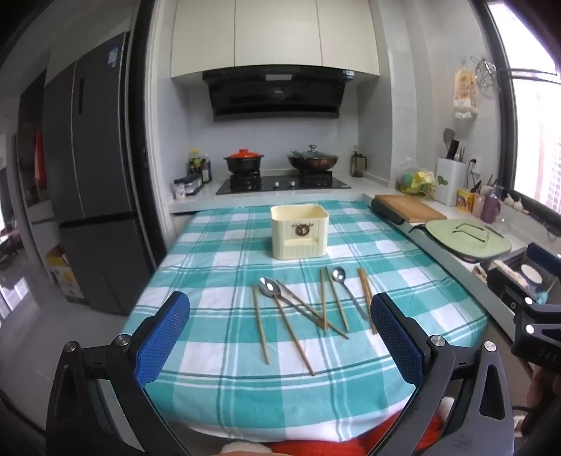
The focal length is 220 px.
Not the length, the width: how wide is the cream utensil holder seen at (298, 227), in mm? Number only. 158
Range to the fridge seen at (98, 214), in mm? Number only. 923
